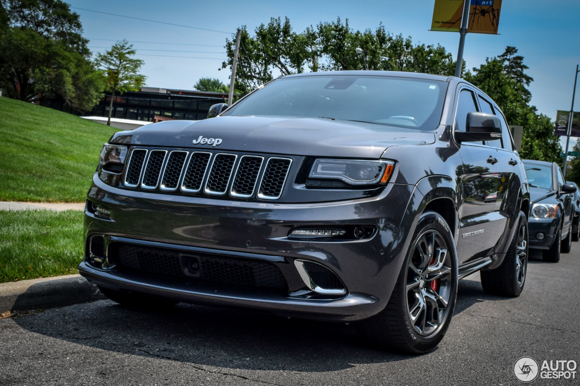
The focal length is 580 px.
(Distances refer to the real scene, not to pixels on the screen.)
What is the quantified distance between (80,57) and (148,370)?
65.3 metres

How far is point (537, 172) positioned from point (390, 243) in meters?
9.43

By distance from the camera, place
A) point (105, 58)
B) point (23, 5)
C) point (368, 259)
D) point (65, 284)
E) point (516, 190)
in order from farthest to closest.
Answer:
1. point (23, 5)
2. point (105, 58)
3. point (516, 190)
4. point (65, 284)
5. point (368, 259)

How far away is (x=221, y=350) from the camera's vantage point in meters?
3.31

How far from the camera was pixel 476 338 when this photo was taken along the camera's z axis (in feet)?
13.4

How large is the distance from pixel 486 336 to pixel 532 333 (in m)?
0.47

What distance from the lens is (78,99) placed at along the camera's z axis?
5988cm

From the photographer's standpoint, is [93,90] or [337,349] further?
[93,90]

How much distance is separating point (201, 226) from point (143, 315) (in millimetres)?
1305

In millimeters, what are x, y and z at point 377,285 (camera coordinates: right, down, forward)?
(455, 485, 3045)

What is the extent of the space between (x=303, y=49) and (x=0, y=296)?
3969cm

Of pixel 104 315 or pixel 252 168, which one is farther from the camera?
pixel 104 315

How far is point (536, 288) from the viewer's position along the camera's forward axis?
22.4 feet

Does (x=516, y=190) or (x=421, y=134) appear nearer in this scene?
(x=421, y=134)

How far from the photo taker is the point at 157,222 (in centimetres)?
316

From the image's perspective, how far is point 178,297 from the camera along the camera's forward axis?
3.14 m

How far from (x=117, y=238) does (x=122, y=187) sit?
301 millimetres

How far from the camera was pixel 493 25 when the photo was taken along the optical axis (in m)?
15.8

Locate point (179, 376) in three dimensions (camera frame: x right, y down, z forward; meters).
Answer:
(-0.54, 0.89, 2.83)

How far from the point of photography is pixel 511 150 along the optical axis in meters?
5.92

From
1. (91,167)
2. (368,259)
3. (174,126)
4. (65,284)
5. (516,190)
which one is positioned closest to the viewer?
(368,259)

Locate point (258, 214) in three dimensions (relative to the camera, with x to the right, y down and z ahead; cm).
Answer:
(-16, 11, 296)

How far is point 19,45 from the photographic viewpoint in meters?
55.3
